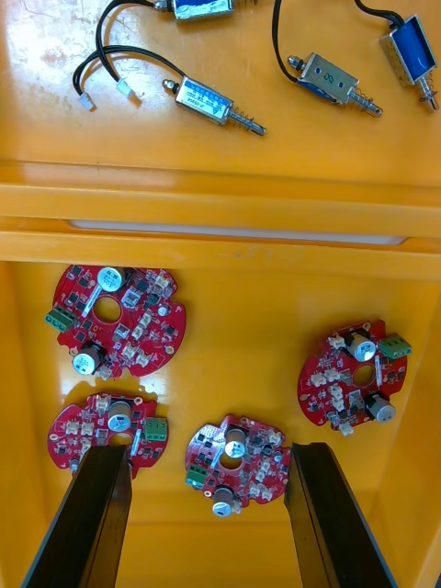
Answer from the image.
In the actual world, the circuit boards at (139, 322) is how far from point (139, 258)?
Around 81 millimetres.
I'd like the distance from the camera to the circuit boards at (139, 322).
243 millimetres or so.
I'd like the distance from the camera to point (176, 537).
The camera is 325 millimetres from point (176, 537).
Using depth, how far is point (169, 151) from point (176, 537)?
Approximately 329 millimetres.
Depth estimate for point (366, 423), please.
About 301 millimetres.
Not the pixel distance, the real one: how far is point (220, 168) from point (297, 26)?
My estimate is 86 millimetres.
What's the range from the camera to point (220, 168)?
Looks like 221 millimetres.
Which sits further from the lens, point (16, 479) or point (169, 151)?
point (16, 479)
